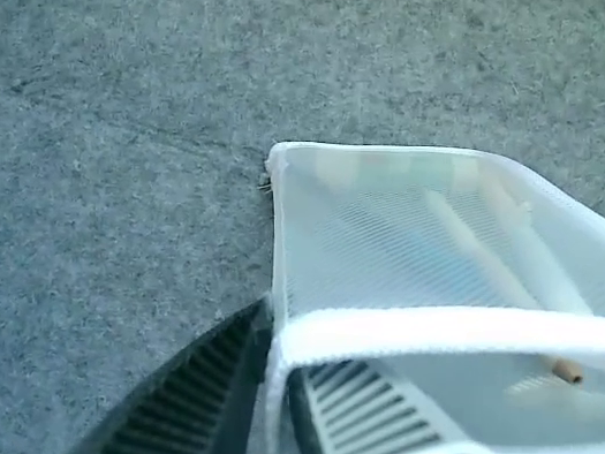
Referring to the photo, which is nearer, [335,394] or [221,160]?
[335,394]

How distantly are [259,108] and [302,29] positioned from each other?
52mm

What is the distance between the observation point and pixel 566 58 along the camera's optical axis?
0.978 feet

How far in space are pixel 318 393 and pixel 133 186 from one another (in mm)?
222

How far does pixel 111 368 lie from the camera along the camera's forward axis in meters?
0.28

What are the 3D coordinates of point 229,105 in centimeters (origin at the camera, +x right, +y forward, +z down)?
(-4.1, 29.4, -6.8)

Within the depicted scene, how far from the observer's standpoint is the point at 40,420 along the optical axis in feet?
0.90

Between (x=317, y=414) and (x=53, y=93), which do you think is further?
(x=53, y=93)

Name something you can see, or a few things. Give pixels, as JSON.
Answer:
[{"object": "pouch", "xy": [436, 263]}]

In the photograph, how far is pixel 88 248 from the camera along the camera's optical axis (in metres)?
0.28

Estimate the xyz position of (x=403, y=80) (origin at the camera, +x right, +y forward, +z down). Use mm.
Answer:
(57, 296, -83)

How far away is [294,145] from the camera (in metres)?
0.28

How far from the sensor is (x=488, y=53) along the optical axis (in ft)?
0.98

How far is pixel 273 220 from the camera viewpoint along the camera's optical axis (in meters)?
0.29

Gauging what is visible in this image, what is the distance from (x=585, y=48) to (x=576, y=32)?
0.01 metres

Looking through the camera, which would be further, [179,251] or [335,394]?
[179,251]

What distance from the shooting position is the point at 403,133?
0.29 metres

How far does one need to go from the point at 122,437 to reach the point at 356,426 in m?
0.04
